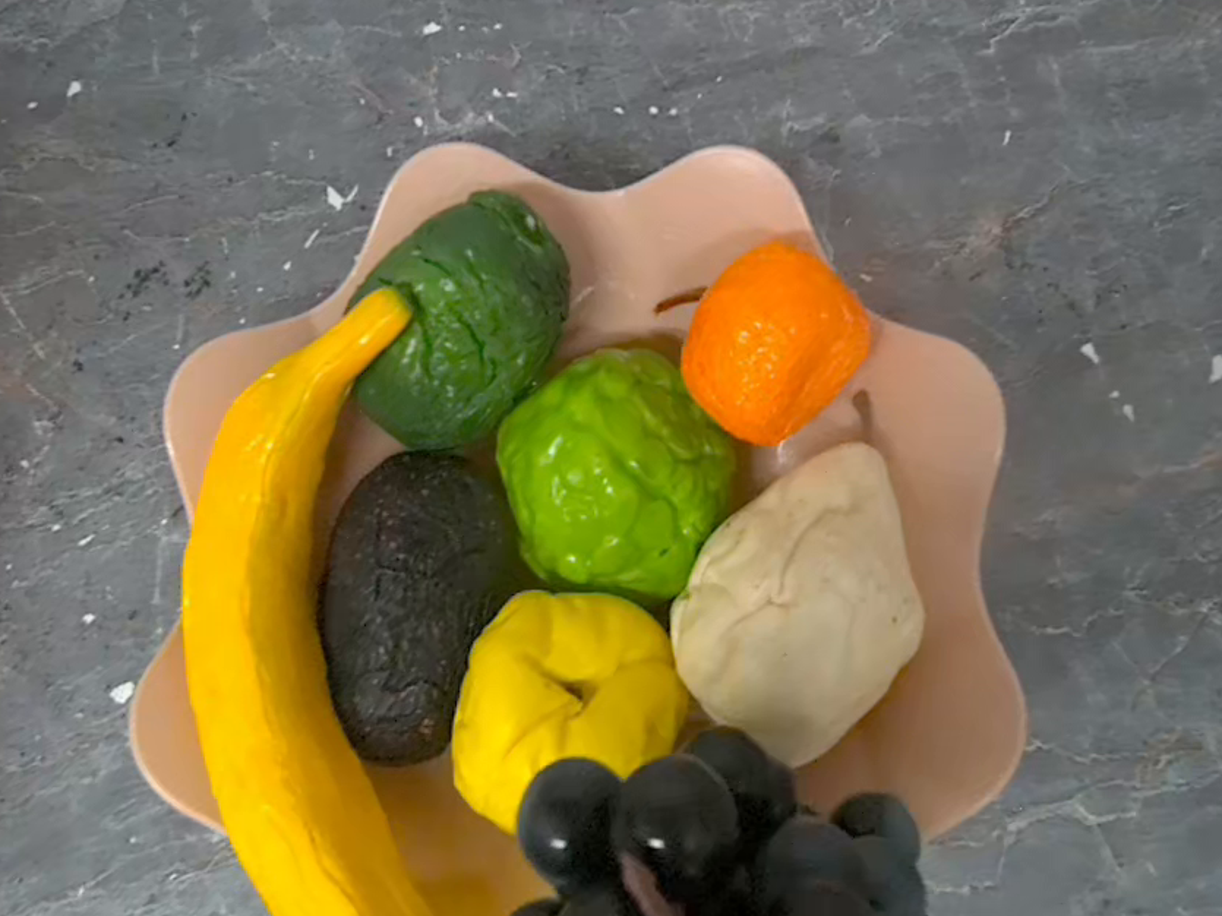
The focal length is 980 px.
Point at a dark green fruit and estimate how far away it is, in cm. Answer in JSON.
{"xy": [470, 315], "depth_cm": 27.2}
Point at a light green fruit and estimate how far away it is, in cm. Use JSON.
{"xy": [616, 476], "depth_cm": 27.7}
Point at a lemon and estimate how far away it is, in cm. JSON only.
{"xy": [558, 688], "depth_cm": 26.3}
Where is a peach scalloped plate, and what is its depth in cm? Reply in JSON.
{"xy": [975, 447], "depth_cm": 28.9}
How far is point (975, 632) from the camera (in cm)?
28.4
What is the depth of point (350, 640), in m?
0.277
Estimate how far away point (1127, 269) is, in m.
0.370
